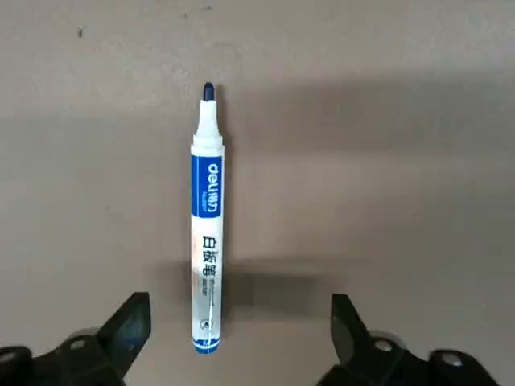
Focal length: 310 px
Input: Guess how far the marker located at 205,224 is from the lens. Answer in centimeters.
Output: Its depth is about 14.4 centimeters.
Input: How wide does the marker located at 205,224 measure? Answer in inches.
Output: roughly 0.6 inches
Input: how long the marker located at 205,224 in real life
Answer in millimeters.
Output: It's 135 millimeters long.
